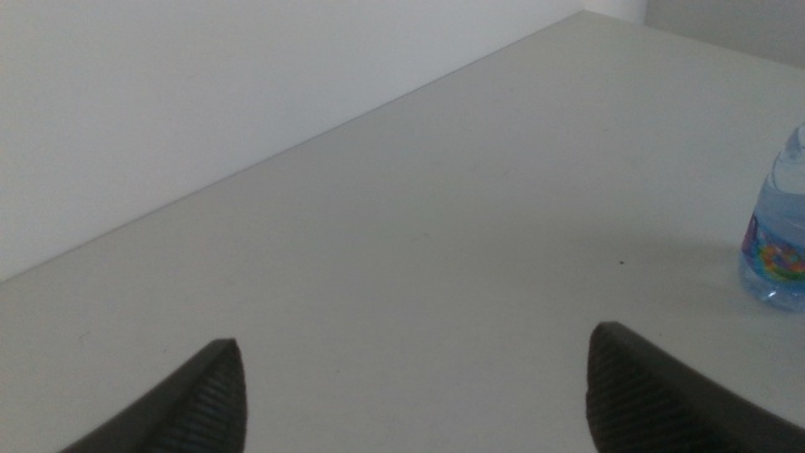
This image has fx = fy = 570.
the bottle at (779, 239) distance along gripper axis (mm): 213
sideways move to the bottle at (779, 239) (mm; positive means right): +222
